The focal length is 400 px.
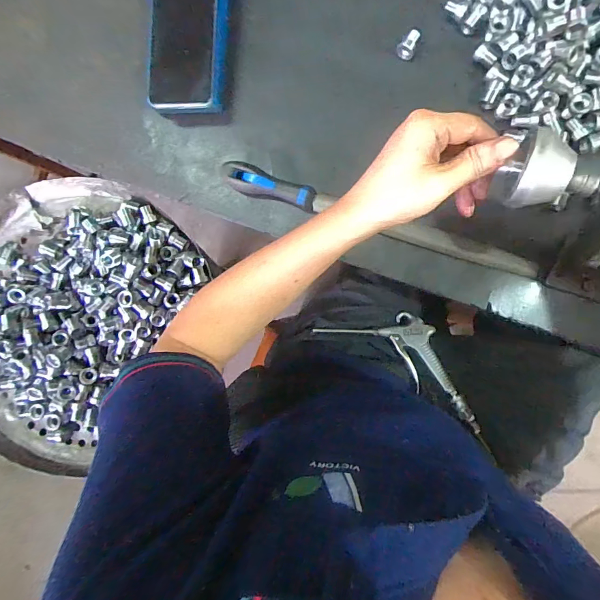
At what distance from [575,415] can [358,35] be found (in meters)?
0.52

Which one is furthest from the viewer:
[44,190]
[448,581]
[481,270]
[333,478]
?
[44,190]

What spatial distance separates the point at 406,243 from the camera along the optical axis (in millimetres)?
442

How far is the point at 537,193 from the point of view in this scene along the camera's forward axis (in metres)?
0.26

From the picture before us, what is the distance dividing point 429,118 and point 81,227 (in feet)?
1.52

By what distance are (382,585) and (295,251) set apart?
227 millimetres

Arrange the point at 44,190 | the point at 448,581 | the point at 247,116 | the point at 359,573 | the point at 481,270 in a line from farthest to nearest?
the point at 44,190, the point at 247,116, the point at 481,270, the point at 448,581, the point at 359,573

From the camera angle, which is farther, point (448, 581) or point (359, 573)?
point (448, 581)

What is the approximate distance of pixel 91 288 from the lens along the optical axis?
50.4 cm

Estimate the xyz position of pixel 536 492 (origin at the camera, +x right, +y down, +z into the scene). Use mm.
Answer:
(317, 258, 530)

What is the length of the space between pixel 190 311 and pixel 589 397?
465 mm

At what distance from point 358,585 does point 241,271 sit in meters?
0.24

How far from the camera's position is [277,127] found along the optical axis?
477 mm

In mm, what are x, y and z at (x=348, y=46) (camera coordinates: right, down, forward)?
(58, -300, 467)

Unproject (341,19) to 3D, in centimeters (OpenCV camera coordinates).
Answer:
(5.0, -33.2, 46.8)

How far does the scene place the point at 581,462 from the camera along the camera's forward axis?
98.7 centimetres

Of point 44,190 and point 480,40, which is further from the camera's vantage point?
point 44,190

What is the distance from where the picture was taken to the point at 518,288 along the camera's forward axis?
16.84 inches

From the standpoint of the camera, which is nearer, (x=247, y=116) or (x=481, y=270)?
(x=481, y=270)

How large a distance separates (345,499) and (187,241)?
1.283 feet

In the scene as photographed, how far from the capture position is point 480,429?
0.51m

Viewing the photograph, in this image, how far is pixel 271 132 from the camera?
0.48 m

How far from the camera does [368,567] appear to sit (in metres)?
0.17
